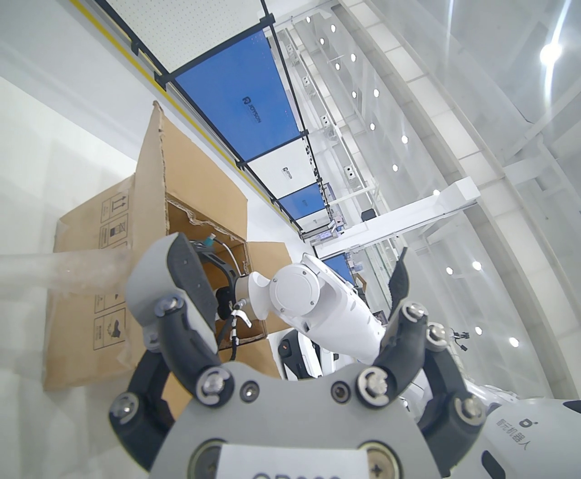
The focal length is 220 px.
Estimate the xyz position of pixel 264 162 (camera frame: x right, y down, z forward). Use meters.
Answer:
(-0.489, -1.197, 3.329)

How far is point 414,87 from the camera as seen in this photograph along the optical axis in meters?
4.535

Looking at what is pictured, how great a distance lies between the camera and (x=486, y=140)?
398.5 centimetres

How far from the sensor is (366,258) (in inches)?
288.06

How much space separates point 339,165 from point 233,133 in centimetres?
441.8

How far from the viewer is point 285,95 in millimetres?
2422

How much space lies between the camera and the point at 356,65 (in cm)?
577.7

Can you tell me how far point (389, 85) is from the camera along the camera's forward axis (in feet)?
16.620

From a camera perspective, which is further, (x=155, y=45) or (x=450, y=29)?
(x=450, y=29)

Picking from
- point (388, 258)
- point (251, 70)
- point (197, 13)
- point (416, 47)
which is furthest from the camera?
point (388, 258)

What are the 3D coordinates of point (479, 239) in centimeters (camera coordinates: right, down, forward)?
(396.8, 0.5, 454.8)

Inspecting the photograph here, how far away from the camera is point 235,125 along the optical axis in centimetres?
259.7

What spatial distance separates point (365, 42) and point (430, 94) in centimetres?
229.7

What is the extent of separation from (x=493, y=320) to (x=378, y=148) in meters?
5.377

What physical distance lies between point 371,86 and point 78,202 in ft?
23.516

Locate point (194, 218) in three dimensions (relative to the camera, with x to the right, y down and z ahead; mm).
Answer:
(-187, -39, 397)

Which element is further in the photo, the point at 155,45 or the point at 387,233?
the point at 387,233

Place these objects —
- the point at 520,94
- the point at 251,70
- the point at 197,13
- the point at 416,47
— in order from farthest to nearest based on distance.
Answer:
the point at 416,47 > the point at 520,94 > the point at 251,70 > the point at 197,13

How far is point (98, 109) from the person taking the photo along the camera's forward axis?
3.940 ft

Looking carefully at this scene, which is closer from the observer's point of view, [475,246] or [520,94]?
[520,94]

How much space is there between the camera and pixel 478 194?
405.7 cm

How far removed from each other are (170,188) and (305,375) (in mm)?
2248

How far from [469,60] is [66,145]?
5.685 metres
